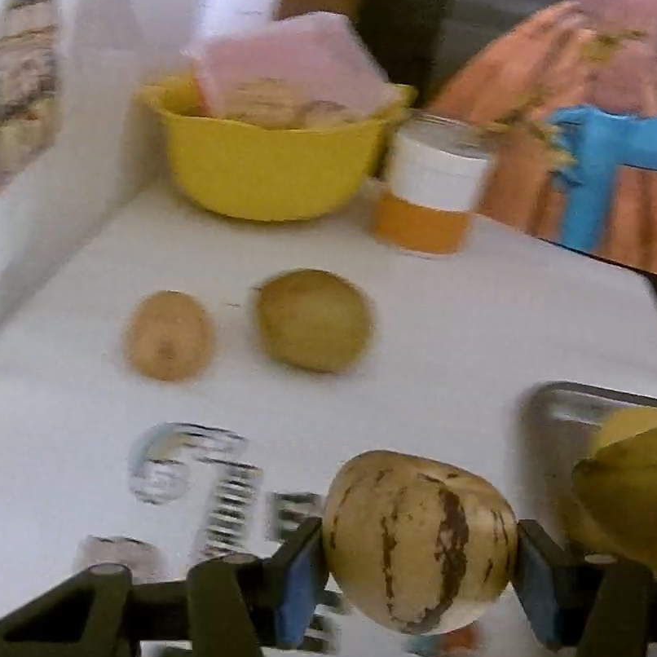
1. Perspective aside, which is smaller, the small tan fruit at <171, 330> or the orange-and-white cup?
the small tan fruit
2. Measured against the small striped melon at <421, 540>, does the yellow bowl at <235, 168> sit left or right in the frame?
left
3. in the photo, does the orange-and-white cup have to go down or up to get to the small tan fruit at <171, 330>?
down
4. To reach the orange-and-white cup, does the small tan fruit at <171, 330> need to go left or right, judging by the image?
right
